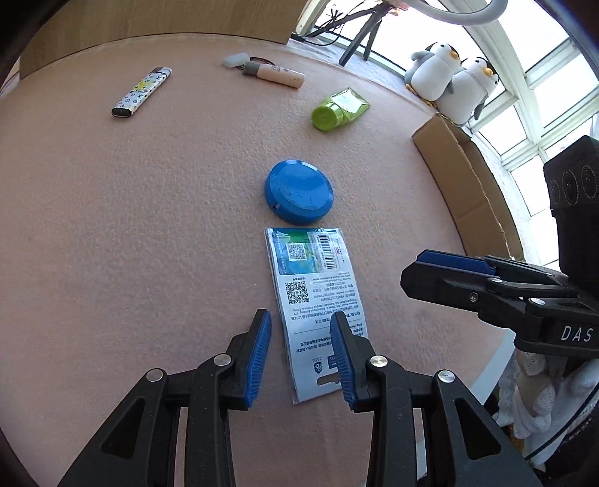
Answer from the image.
What's the distance to the point at (x=325, y=193) from the camera position? (Unit: centimeters) Answer in a sentence. -> The camera is 16.1 centimetres from the point at (x=325, y=193).
Please tell me the depth of the point at (x=119, y=374) as seen from the camera. (Unit: centimeters) Tell me briefly. -> 8.3 centimetres.
How far does the point at (x=278, y=164) lie from the point of view of this shot? (Unit: centimeters) Tell me briefly. -> Roughly 15.3 centimetres.
Is the point at (x=428, y=84) in front of the point at (x=265, y=209), as seen from the camera? (Y/N) -> N
From the camera, how far is the point at (x=151, y=143)? (Unit: centimeters) Answer in a sentence. -> I'd say 13.0 centimetres.
